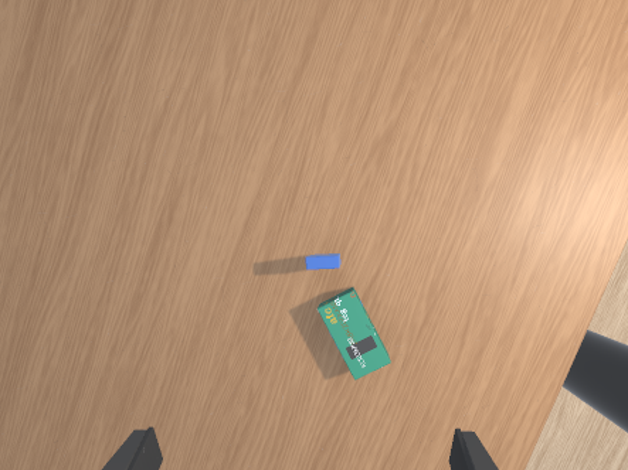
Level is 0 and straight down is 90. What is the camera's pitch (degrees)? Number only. 85
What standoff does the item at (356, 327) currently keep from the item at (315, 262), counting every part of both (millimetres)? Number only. 27
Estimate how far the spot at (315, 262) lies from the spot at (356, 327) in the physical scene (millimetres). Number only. 80
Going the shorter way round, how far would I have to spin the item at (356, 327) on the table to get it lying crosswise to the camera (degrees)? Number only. 62
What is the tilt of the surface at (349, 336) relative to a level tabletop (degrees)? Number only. 0
